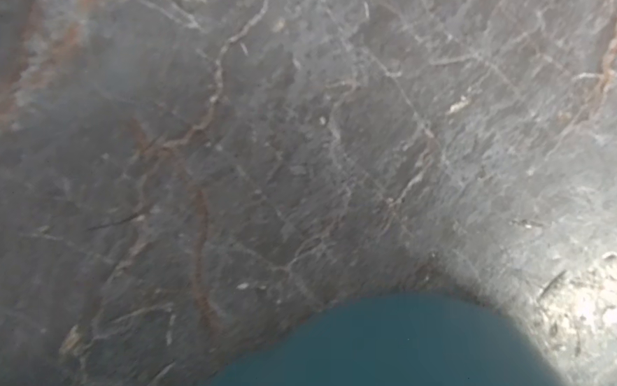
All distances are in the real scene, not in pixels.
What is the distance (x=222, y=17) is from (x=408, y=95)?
0.039 meters

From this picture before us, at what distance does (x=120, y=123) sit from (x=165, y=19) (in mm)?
21

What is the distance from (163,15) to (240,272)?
0.050 meters

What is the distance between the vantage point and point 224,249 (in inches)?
4.22

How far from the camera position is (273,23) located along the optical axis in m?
0.098

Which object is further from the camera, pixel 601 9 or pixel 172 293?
pixel 172 293

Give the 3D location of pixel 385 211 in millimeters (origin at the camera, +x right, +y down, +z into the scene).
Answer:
(17, 4, 101)

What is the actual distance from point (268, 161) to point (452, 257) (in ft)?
0.145

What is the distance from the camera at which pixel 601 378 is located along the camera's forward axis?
0.100 m

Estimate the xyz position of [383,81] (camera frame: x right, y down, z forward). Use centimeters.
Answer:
(1.6, -2.2, 9.7)

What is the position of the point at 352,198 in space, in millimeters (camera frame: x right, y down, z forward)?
(10, 1, 102)

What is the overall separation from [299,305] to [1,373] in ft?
0.209

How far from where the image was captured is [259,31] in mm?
99

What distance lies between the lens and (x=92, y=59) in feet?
0.342

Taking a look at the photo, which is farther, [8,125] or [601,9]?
[8,125]

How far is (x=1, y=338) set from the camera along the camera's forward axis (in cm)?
11.6

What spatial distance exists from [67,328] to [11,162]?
3.4 cm

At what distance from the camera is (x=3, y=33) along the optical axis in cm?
10.6

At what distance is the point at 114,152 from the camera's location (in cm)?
10.7

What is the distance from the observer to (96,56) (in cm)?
10.4
